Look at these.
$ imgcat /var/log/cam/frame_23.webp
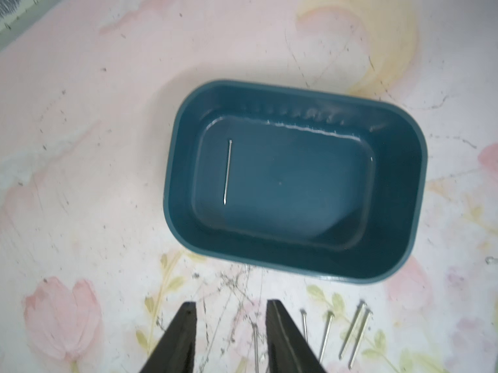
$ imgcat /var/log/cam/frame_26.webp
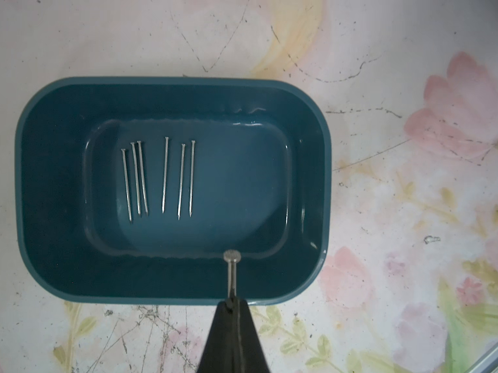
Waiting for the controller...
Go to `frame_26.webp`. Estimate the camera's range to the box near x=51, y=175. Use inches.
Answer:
roughly 7.6 in
